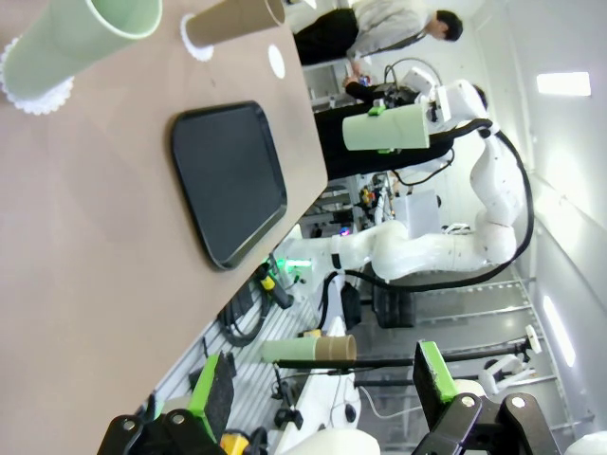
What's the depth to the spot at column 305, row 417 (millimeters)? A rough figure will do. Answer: about 973 millimetres
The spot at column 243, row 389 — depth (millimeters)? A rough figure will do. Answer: about 796 millimetres
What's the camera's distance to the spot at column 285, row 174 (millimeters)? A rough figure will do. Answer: about 845 millimetres
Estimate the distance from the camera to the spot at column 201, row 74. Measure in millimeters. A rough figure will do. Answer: about 544 millimetres
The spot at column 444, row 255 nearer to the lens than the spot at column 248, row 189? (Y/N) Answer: N
